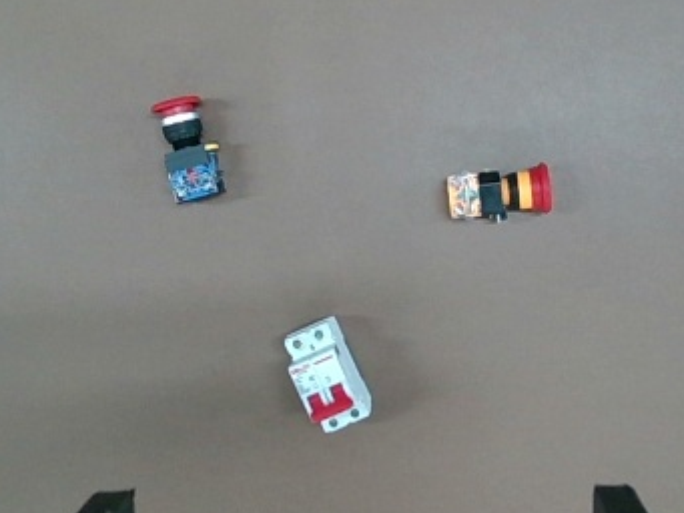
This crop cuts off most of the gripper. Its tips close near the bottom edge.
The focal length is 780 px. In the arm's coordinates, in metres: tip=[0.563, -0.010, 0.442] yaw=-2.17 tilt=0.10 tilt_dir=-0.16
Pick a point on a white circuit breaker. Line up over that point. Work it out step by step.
White circuit breaker: at (333, 391)
Where the gripper would land: (422, 281)
Gap right in the picture ≈ -0.062 m
Gap up in the picture ≈ -0.070 m
Picture right, in the arm's axes = (cos(yaw), sin(yaw)) = (cos(-2.17), sin(-2.17)) = (-0.564, -0.826)
Picture up, in the arm's axes = (-sin(yaw), cos(yaw)) = (0.826, -0.564)
Move = gap right × picture right + gap up × picture up = -0.062 × (-0.564, -0.826) + (-0.070) × (0.826, -0.564) = (-0.023, 0.091) m
New position = tip + move = (0.563, -0.010) + (-0.023, 0.091) = (0.540, 0.081) m
Distance to move = √((-0.023)² + 0.091²) = 0.094 m
Lined up before the move (within 0.02 m)? 0.094 ≥ 0.02, so no
